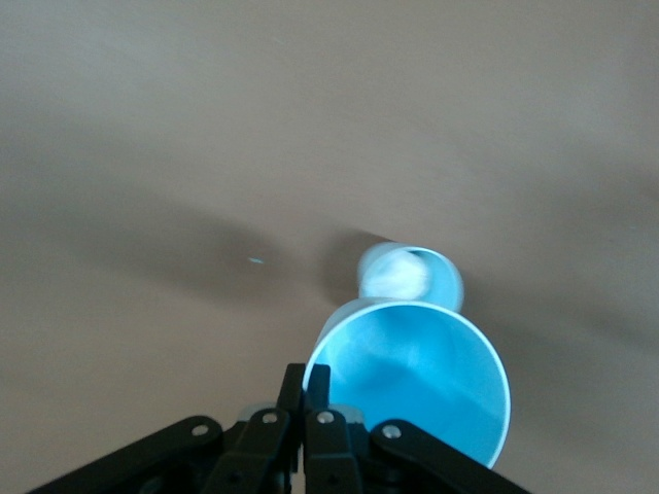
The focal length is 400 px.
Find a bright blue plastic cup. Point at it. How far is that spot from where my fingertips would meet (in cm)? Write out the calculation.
Where the fingertips would meet: at (307, 402), depth: about 16.4 cm
Bright blue plastic cup: at (413, 362), depth: about 21.0 cm
Ahead = object depth - fingertip depth = 21.0 - 16.4 = 4.6 cm
Right of the fingertips: about 5.3 cm
Down from the fingertips: about -0.4 cm
Distance = sqrt(ahead^2 + right^2 + down^2) = sqrt(4.6^2 + 5.3^2 + (-0.4)^2) = 7.0 cm
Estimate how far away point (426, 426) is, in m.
0.18
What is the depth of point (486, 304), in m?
0.40
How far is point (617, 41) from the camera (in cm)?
35.3
